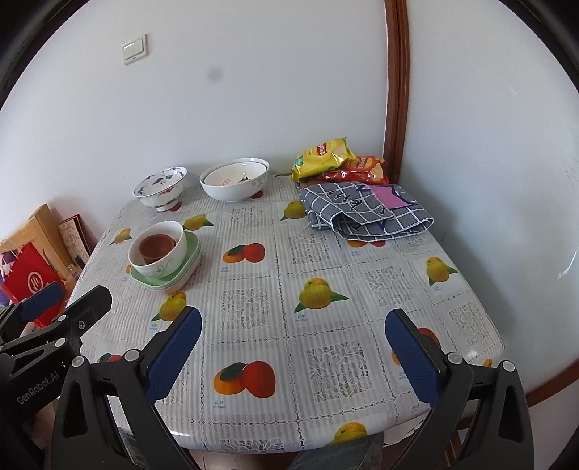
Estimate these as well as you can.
[request] does the spot at pixel <159, 133> sit closer to the lens than the checked cloth located at <366, 212> does
[A] Yes
[B] No
[reply] B
[request] closer one? the spot at pixel <410, 162> / the spot at pixel <180, 218>
[A] the spot at pixel <180, 218>
[B] the spot at pixel <410, 162>
[reply] A
[request] Would you say the spot at pixel <392, 392> sits under 13 centimeters away from the camera?
[A] Yes
[B] No
[reply] B
